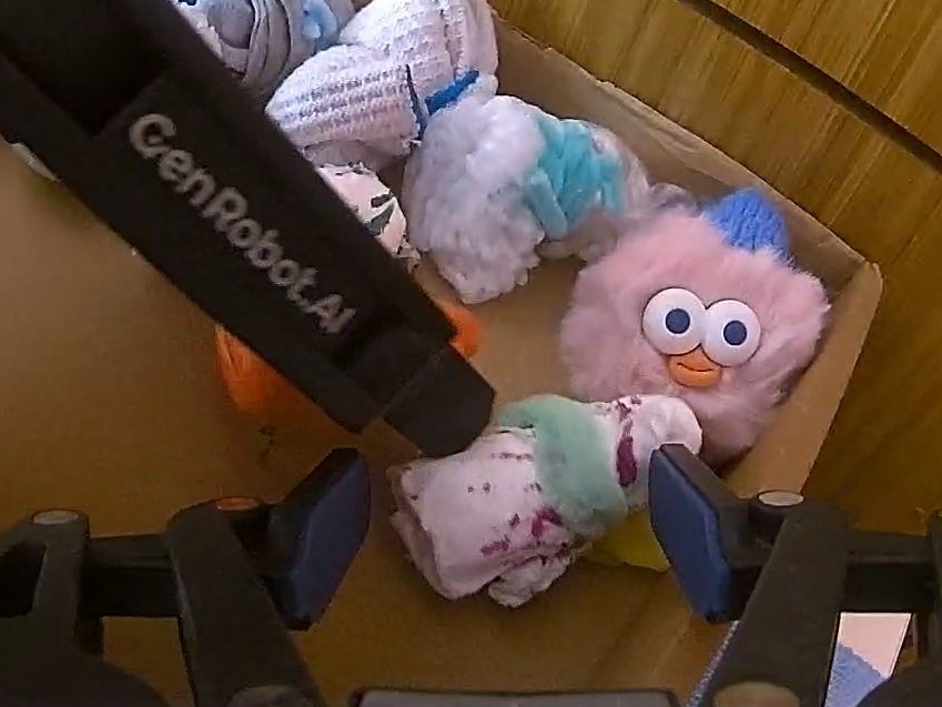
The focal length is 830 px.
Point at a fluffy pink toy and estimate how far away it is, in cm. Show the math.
Location: (704, 312)
Endpoints: (598, 262), (809, 361)
Apparent span = √((809 - 598)² + (361 - 262)²) = 233 px
Physical span ≈ 5.9 cm
Distance from the camera = focal length · physical span / apparent span = 830 · 5.9 / 233 = 21.0 cm
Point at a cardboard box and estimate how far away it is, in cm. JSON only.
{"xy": [19, 372], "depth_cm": 16.6}
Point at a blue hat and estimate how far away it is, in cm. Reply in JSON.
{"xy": [740, 216], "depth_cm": 21.5}
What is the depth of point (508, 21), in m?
0.275
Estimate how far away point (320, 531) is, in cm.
11.2
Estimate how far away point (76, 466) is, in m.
0.157
